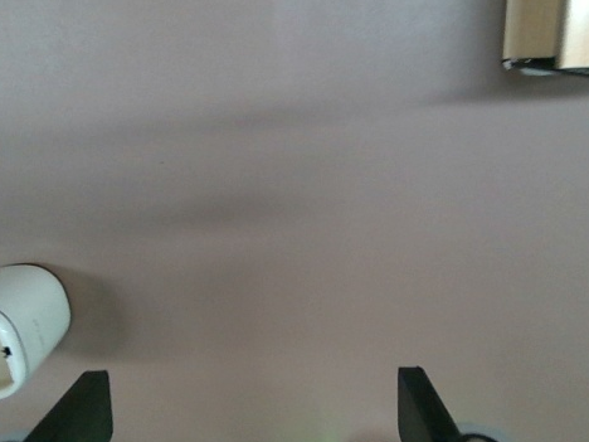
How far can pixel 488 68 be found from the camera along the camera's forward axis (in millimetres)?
547

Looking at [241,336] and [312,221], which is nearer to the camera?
[312,221]

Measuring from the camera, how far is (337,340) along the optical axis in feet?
2.248

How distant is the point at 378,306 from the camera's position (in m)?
0.662

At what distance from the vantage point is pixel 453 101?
0.562m

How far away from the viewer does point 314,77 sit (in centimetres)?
56.5

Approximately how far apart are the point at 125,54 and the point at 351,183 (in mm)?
317

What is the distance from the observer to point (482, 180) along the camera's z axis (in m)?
0.592

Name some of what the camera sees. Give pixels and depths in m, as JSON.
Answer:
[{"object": "can", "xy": [0, 329], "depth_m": 0.554}]

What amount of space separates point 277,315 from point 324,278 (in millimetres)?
86

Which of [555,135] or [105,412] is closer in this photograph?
[105,412]

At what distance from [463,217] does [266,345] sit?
32.3cm

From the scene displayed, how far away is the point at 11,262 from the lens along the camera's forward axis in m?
0.682

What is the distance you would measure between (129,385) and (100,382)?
66.2 cm

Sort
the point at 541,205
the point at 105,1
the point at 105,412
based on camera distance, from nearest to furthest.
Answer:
the point at 105,412, the point at 105,1, the point at 541,205

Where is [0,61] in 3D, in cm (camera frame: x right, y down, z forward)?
(-36.6, -19.9, 58.6)

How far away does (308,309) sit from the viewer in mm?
671

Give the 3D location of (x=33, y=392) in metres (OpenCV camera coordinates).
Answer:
(-0.408, 0.267, 0.761)
